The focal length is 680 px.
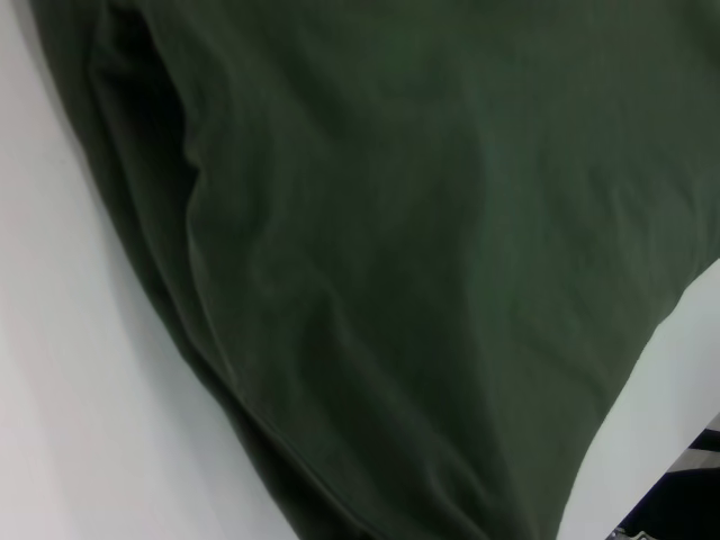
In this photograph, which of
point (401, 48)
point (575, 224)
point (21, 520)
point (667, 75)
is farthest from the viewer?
point (667, 75)

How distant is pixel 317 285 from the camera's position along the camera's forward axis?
0.696 feet

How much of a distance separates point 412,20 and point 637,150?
0.170 m

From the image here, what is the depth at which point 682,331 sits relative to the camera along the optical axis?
1.289 ft

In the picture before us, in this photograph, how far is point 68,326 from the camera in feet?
0.555

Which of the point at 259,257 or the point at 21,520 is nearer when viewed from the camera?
the point at 21,520

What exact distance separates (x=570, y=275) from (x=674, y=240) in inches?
4.17

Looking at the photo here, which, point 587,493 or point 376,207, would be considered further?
point 587,493

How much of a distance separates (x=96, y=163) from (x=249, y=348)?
0.212 feet

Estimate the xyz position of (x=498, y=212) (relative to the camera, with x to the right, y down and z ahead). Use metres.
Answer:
(0.058, -0.025, 0.271)

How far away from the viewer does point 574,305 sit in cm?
31.1

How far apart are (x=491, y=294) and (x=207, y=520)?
134mm

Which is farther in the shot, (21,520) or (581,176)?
(581,176)

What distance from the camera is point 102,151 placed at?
17.6cm

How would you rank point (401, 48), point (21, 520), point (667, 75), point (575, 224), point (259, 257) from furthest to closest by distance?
point (667, 75) > point (575, 224) > point (401, 48) > point (259, 257) > point (21, 520)

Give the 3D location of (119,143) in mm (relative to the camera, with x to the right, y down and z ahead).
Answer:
(-59, -34, 176)

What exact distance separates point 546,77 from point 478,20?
0.160 feet

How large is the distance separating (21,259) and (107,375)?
35mm

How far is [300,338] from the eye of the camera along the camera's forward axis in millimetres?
209

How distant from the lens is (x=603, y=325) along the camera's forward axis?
326 mm

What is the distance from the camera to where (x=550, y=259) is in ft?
0.992

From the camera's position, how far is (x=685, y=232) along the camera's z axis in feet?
1.277

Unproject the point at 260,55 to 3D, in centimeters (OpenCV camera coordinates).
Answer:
(-2.7, -6.4, 20.1)
